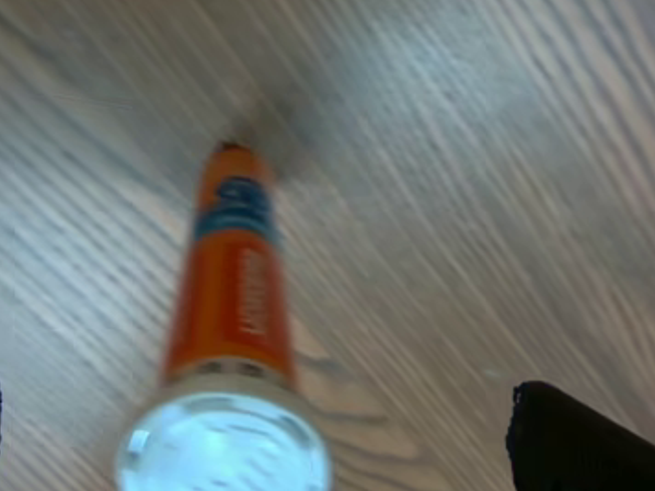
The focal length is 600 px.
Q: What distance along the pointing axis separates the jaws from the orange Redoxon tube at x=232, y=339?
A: 1.3 cm in the pointing direction.
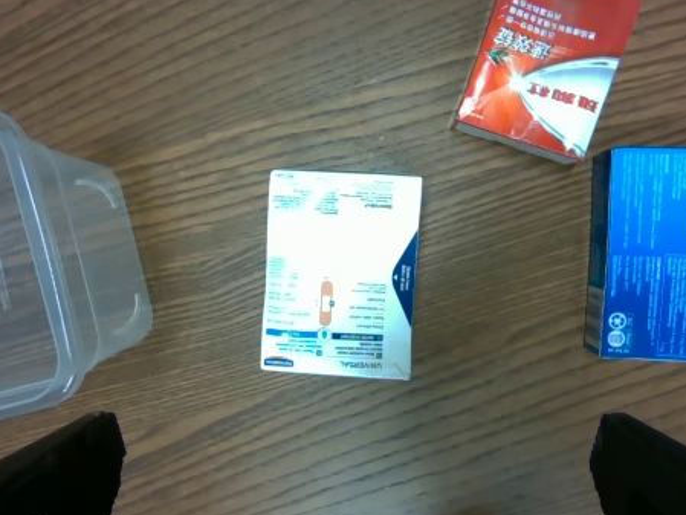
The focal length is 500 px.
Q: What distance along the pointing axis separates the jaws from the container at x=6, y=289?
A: 20.7 cm in the pointing direction.
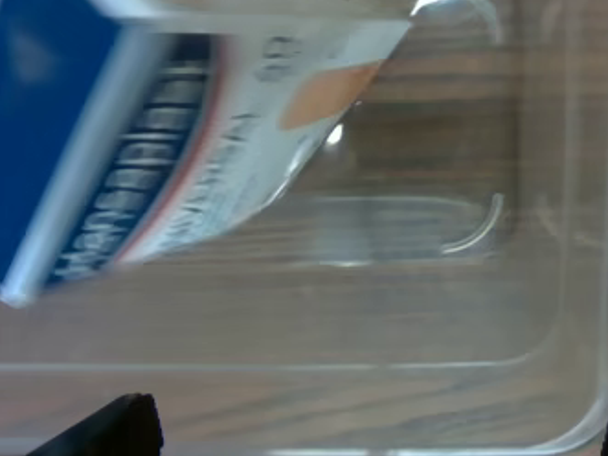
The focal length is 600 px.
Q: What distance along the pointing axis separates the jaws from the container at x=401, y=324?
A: 13.3 cm in the pointing direction.
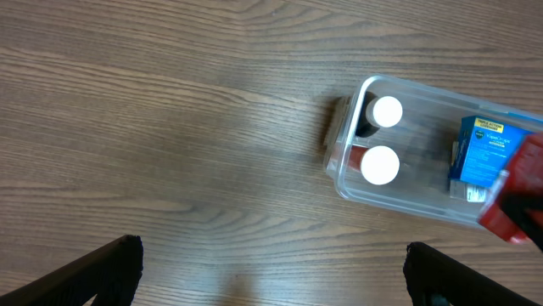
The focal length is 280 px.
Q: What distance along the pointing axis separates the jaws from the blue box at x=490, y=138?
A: 23.3 cm in the pointing direction.
